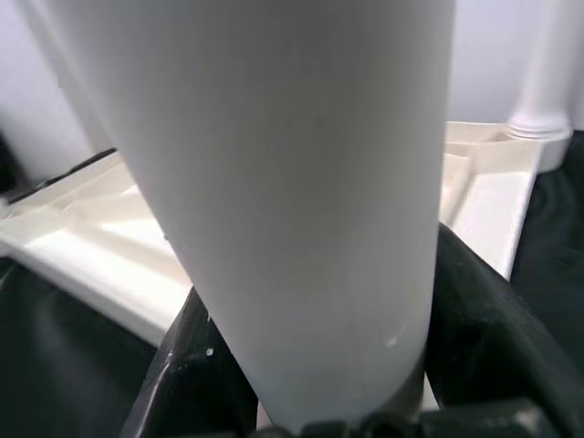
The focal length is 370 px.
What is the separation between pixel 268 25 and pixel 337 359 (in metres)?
0.05

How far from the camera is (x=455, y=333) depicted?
0.06 m

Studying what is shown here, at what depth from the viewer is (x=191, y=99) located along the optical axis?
4.4cm

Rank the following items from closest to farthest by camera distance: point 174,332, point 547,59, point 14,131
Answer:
1. point 174,332
2. point 547,59
3. point 14,131

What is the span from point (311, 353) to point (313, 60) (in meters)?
0.04

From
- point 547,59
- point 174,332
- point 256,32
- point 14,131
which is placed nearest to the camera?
point 256,32

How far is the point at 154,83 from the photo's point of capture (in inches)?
1.73

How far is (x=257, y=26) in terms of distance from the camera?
39 mm

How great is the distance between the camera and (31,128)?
79.6 centimetres

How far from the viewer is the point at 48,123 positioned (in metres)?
0.80

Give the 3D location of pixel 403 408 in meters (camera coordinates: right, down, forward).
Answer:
(0.020, 0.034, 0.065)

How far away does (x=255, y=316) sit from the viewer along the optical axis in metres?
0.05

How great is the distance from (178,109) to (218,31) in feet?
0.04

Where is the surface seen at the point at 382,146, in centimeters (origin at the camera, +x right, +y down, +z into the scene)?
(1.2, -0.9, 5.0)

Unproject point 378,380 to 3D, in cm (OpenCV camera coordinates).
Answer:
(1.4, 2.7, 5.9)

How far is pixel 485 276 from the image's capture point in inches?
2.47

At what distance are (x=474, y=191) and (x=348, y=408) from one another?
1.162 feet

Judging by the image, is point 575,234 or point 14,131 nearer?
point 575,234

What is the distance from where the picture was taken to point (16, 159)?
0.75m

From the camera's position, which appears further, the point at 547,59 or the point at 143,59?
the point at 547,59

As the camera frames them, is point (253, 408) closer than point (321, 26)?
No

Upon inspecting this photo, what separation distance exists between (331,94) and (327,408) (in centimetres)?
4.9

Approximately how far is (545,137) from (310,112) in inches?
14.41
